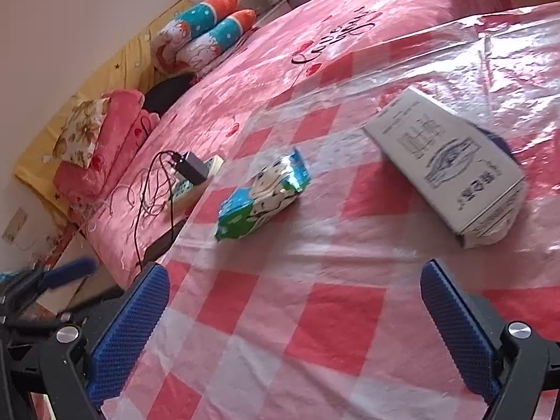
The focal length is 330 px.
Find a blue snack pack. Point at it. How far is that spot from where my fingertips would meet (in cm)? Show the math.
Where the fingertips would meet: at (301, 265), depth ≈ 12.9 cm
Blue snack pack: at (285, 179), depth ≈ 27.5 cm
Forward = object depth - fingertip depth = 27.5 - 12.9 = 14.6 cm
Right of the fingertips ≈ -1.3 cm
Down from the fingertips ≈ -3.3 cm
Distance = sqrt(forward^2 + right^2 + down^2) = sqrt(14.6^2 + (-1.3)^2 + (-3.3)^2) = 15.0 cm
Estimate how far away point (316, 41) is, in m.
0.957
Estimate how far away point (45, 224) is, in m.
1.669
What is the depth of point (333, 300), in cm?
19.7
